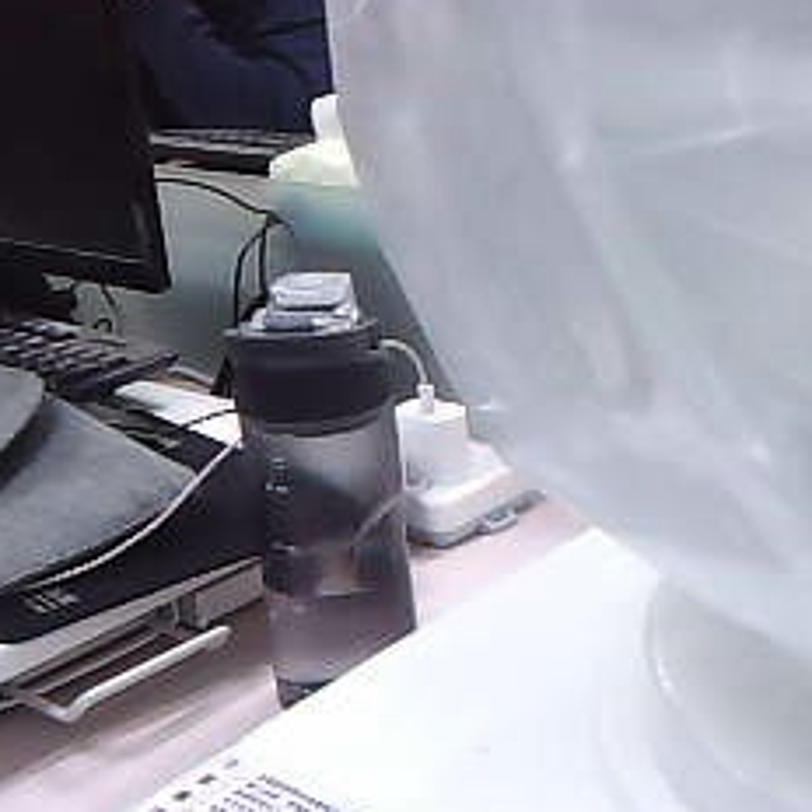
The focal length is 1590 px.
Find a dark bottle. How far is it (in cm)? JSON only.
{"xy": [313, 386], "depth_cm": 67.3}
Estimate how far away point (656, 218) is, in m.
0.191
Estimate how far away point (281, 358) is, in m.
0.670
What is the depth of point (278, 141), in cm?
123.4
